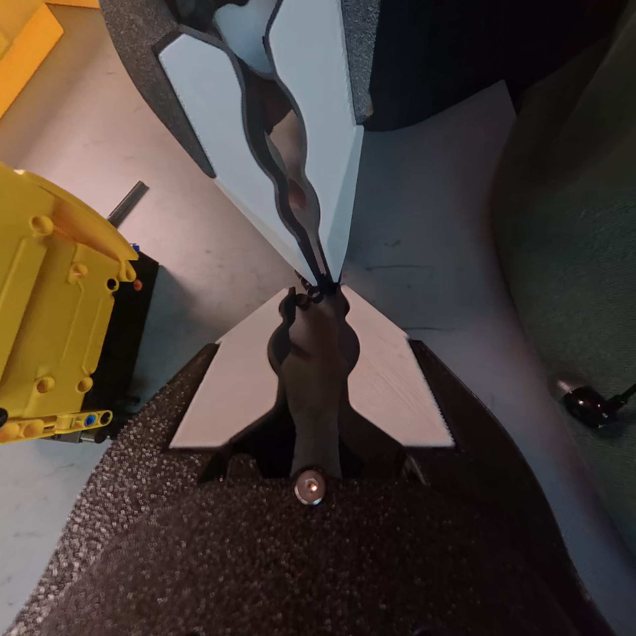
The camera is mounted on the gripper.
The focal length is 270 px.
Query: dist point (544, 98) to point (500, 217), in metres? Leave out the unit.
Result: 0.081
Query: Need depth of point (379, 508) from the camera. Give it in metres. Leave out the unit.
Result: 0.049
Query: For this image, determine the depth of point (500, 217). Give it in metres. Leave out the unit.
Result: 0.150
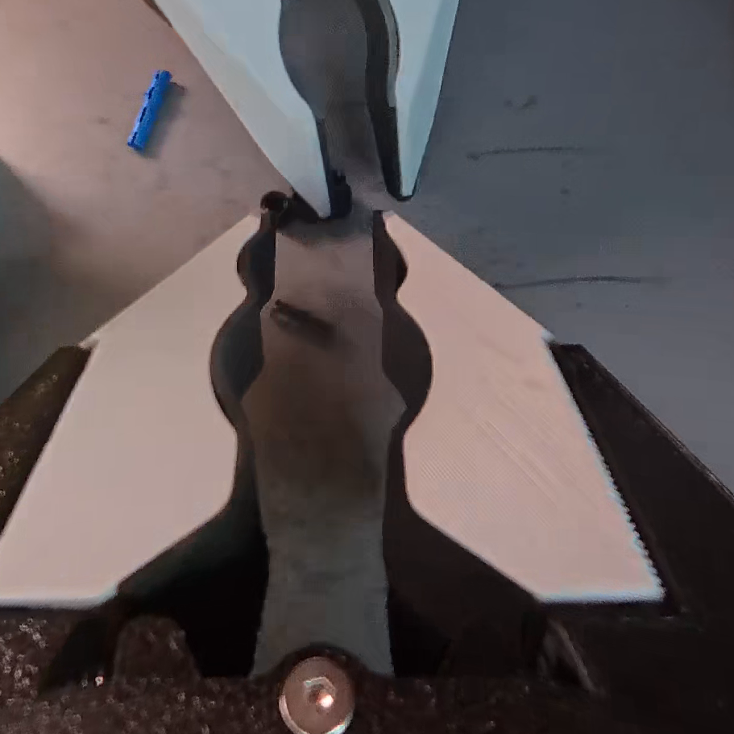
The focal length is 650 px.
Query: dist point (147, 631) to point (673, 135), in metres? Leave out the unit.
Result: 0.172
Query: Need depth of point (434, 669) from the camera. Give it in metres. Leave out the unit.
Result: 0.147
Query: For this image, determine the depth of point (248, 269). Give it in metres. Leave out the unit.
Result: 0.114
